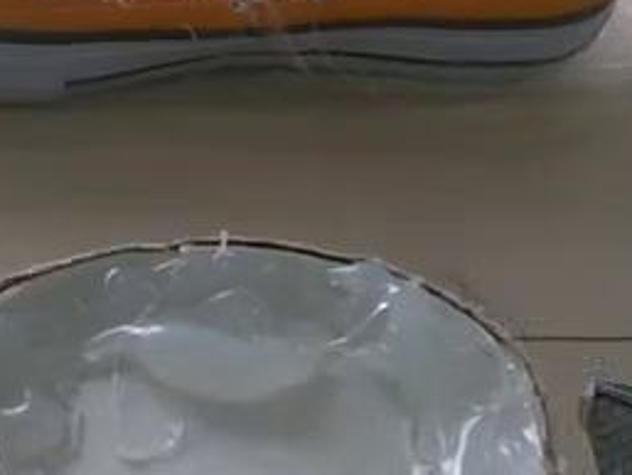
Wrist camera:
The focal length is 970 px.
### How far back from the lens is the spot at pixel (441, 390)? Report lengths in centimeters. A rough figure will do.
8 cm from the camera.

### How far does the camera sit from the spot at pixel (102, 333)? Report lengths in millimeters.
Depth: 86 mm.

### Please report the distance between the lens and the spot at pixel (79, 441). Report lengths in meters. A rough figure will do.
Approximately 0.08 m.

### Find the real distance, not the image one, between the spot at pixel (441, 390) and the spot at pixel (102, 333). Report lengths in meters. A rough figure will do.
Best guess: 0.03 m.

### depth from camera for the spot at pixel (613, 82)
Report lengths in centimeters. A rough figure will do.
It's 29 cm away.

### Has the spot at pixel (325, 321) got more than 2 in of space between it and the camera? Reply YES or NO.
YES.

